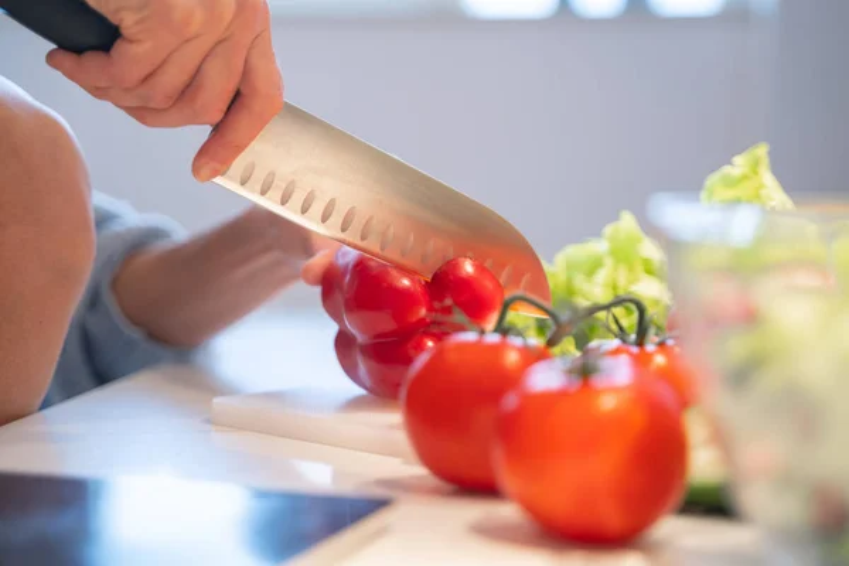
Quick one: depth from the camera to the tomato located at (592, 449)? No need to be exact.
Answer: about 65 cm
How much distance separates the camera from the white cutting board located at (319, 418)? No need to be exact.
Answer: about 85 cm
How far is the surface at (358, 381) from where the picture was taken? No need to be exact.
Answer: about 92 cm
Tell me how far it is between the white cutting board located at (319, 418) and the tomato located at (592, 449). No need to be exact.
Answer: about 23 cm
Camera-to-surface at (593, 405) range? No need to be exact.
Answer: about 66 cm
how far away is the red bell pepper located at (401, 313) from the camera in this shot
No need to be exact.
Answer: about 89 cm
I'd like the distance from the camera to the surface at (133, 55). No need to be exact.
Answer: about 81 cm
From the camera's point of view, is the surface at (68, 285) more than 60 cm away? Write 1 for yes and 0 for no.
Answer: 1
